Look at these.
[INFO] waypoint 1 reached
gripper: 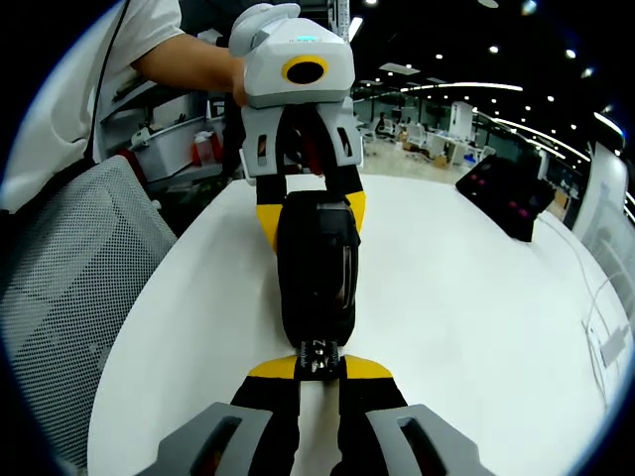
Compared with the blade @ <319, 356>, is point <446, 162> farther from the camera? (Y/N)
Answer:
Y
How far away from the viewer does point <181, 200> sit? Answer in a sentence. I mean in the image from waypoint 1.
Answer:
From where the picture was taken, point <181, 200> is about 1.166m away.
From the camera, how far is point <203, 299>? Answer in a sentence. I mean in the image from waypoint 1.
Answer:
Measured from the camera, point <203, 299> is 0.165m away.
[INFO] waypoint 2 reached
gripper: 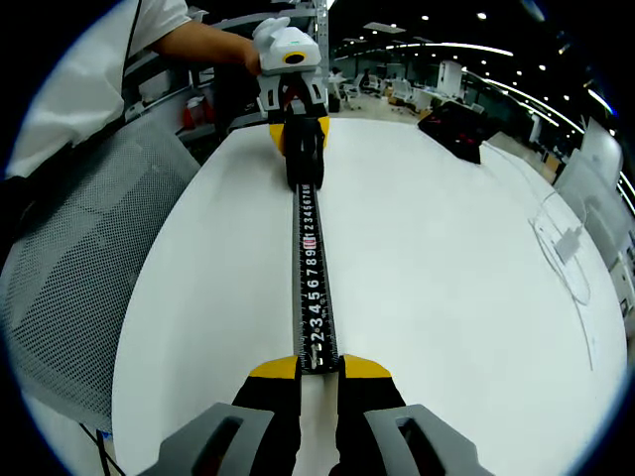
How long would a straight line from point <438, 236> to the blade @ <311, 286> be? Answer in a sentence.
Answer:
Between point <438, 236> and the blade @ <311, 286>, the distance is 0.148m.
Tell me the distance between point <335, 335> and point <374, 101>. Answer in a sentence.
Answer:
The straight-line distance between point <335, 335> and point <374, 101> is 5.141m.
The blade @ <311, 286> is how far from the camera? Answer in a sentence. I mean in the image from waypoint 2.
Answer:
The blade @ <311, 286> appears at a camera distance of 0.153m.
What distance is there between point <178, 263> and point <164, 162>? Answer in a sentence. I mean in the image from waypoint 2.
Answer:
As the crow flies, point <178, 263> to point <164, 162> is 0.216m.
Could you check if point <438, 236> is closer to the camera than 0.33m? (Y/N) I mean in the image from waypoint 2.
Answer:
Y
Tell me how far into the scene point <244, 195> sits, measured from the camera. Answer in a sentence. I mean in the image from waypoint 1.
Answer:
The camera depth at point <244, 195> is 0.355m.
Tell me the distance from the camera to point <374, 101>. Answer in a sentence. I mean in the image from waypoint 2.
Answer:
The estimated depth of point <374, 101> from the camera is 3.730m.
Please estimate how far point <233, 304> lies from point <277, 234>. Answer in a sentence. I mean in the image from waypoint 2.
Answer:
A straight line from point <233, 304> to point <277, 234> would be 0.081m long.
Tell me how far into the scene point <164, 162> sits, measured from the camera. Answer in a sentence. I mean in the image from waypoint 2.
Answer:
The camera's distance to point <164, 162> comes out to 0.258m.
